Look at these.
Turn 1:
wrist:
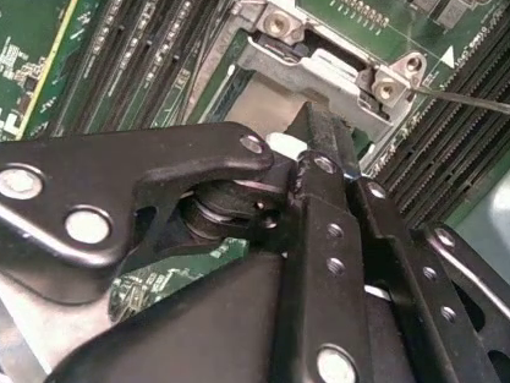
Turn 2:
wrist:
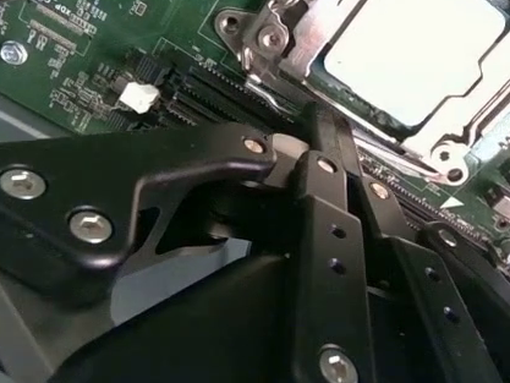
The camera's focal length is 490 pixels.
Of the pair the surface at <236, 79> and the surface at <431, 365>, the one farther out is the surface at <236, 79>.
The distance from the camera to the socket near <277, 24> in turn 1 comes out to 163 millimeters.
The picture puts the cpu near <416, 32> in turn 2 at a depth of 137 millimeters.
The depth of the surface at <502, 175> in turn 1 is 198 millimeters.
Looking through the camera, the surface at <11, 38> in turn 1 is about 173 millimeters away.
